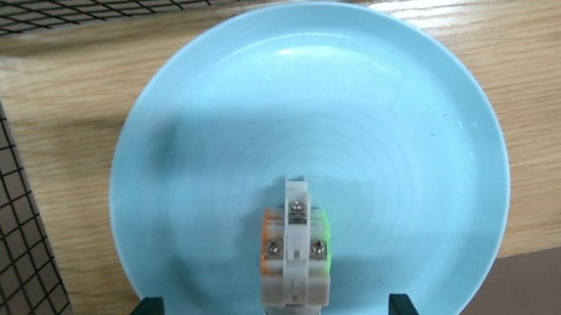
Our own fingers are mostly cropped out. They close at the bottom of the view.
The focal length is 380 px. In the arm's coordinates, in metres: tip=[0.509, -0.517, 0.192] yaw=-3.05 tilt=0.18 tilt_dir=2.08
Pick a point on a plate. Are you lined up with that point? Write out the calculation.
Plate: at (335, 95)
Spot straight below the gripper: (278, 304)
Error right in the picture ≈ 0.030 m
Error up in the picture ≈ 0.086 m
Picture right, in the arm's axes = (cos(yaw), sin(yaw)) = (cos(-3.05), sin(-3.05)) = (-0.996, -0.091)
Picture up, in the arm's axes = (-sin(yaw), cos(yaw)) = (0.091, -0.996)
Move = error right * picture right + error up * picture up = 0.030 * (-0.996, -0.091) + 0.086 * (0.091, -0.996) = (-0.022, -0.088) m
New position = tip + move = (0.509, -0.517) + (-0.022, -0.088) = (0.487, -0.605) m
Length of the move = sqrt((-0.022)^2 + (-0.088)^2) = 0.091 m
Lined up (within 0.02 m)? 0.091 >= 0.02, so no
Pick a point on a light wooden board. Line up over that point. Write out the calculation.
Light wooden board: at (518, 22)
Spot straight below the gripper: (278, 304)
Error right in the picture ≈ 0.120 m
Error up in the picture ≈ 0.119 m
Picture right, in the arm's axes = (cos(yaw), sin(yaw)) = (cos(-3.05), sin(-3.05)) = (-0.996, -0.091)
Picture up, in the arm's axes = (-sin(yaw), cos(yaw)) = (0.091, -0.996)
Move = error right * picture right + error up * picture up = 0.120 * (-0.996, -0.091) + 0.119 * (0.091, -0.996) = (-0.109, -0.129) m
New position = tip + move = (0.509, -0.517) + (-0.109, -0.129) = (0.400, -0.646) m
Length of the move = sqrt((-0.109)^2 + (-0.129)^2) = 0.169 m
Lined up to begin with (within 0.02 m)? 0.169 >= 0.02, so no
